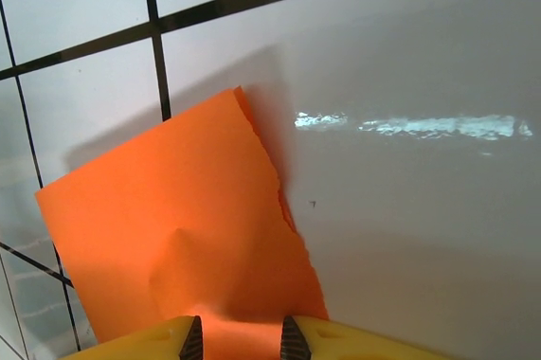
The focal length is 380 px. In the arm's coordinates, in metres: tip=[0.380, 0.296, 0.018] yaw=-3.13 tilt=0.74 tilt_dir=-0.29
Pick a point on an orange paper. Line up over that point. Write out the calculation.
Orange paper: pixel (171, 226)
Spot straight below the gripper: (255, 326)
Gap right in the picture ≈ -0.028 m
Gap up in the picture ≈ 0.022 m
Picture right, in the arm's axes = (cos(yaw), sin(yaw)) = (cos(-3.13), sin(-3.13)) = (-1.000, -0.012)
Picture up, in the arm's axes = (-sin(yaw), cos(yaw)) = (0.012, -1.000)
Move = gap right · picture right + gap up · picture up = -0.028 · (-1.000, -0.012) + 0.022 · (0.012, -1.000) = (0.028, -0.022) m
New position = tip + move = (0.380, 0.296) + (0.028, -0.022) = (0.408, 0.274) m
Distance to move = √(0.028² + (-0.022)²) = 0.036 m
Already lined up (within 0.02 m)? 0.036 ≥ 0.02, so no
